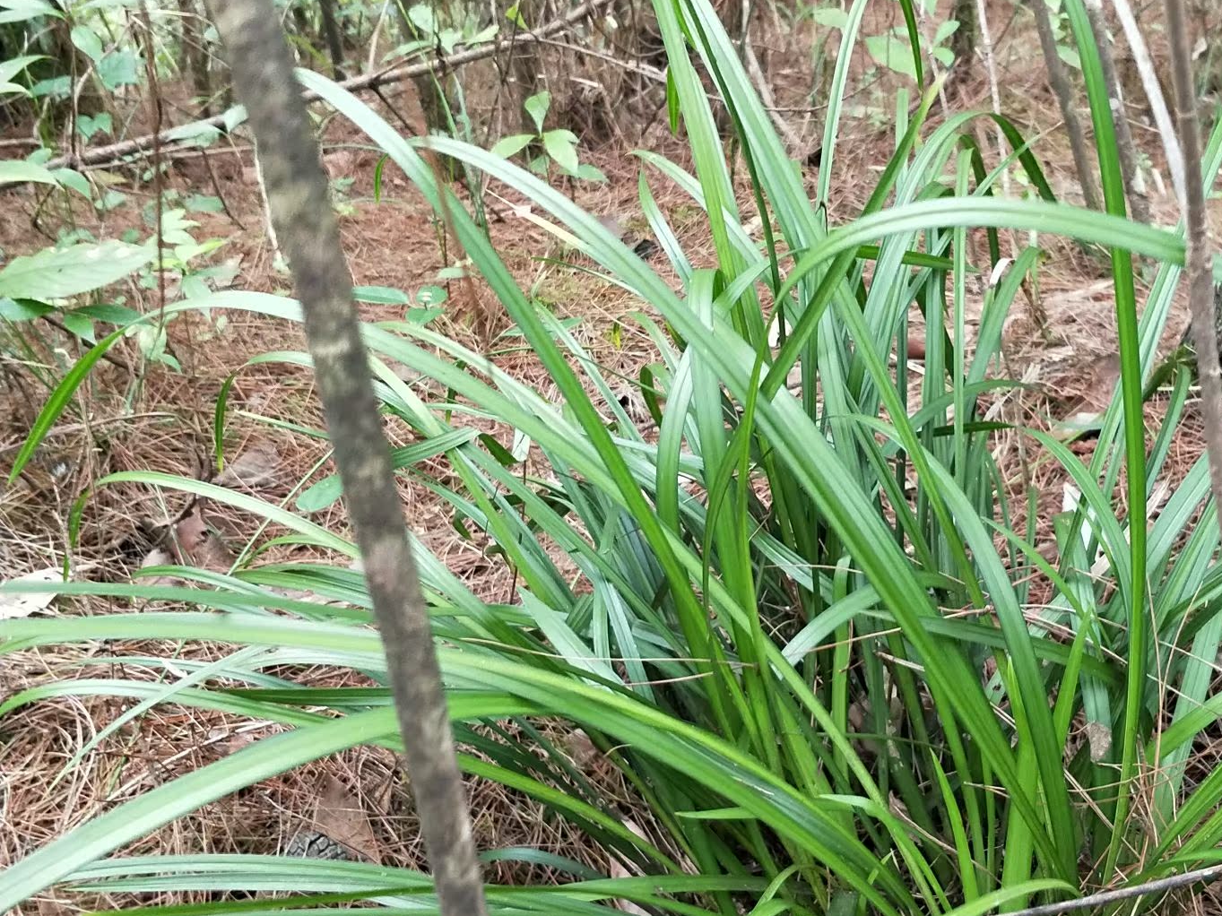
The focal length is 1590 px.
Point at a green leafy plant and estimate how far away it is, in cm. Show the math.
Pixel: (547, 145)
Edges: (515, 132), (600, 181)
Apparent size = √((600 - 515)² + (181 - 132)²) = 98 px
Real size ≈ 10.3 cm
Distance = focal length × real size / apparent size = 1590 × 10.3 / 98 = 167.1 cm
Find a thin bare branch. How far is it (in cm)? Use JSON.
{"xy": [432, 58], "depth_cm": 186.5}
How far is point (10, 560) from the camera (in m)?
1.422
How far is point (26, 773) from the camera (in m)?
1.277
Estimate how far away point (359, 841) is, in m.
1.236
